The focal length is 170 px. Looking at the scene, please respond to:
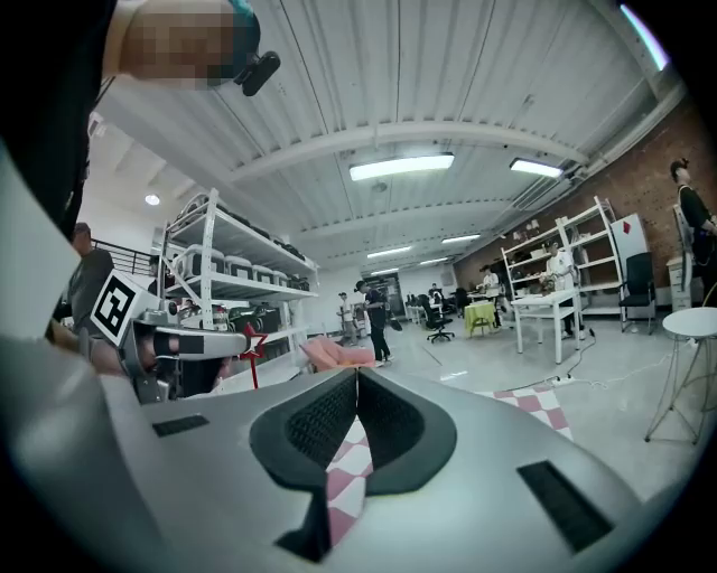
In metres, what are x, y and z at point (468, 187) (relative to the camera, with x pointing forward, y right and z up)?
(2.619, 2.103, 1.869)

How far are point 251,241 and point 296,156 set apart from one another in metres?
0.994

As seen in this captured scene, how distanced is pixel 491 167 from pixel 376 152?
1.993 metres

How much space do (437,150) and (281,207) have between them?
8.157 feet

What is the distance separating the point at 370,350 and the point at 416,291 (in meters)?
3.400

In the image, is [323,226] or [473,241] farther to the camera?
[473,241]

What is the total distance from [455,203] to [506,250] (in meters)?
2.466

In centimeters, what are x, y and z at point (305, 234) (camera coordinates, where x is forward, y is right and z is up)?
(354.0, -116.0, 112.3)

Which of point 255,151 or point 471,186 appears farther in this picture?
point 471,186

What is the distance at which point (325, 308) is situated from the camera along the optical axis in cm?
494.2

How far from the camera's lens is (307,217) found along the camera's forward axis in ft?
9.935

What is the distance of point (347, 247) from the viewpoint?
4.832m

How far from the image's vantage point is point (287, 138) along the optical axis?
1354 mm

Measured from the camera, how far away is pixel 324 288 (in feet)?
16.540

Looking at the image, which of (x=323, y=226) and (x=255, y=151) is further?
(x=323, y=226)

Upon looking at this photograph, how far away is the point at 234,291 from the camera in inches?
49.06

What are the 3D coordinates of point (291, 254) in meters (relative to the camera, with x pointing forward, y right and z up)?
(1.989, -0.817, 0.382)

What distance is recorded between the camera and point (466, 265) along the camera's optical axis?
4916 mm

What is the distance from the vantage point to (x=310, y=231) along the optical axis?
3.525 metres

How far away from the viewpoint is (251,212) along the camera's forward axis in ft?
7.871

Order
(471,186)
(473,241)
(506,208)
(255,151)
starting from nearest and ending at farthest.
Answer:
(255,151) → (471,186) → (506,208) → (473,241)

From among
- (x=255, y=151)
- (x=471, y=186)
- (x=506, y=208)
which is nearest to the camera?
(x=255, y=151)

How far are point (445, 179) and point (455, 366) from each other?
3.004 m
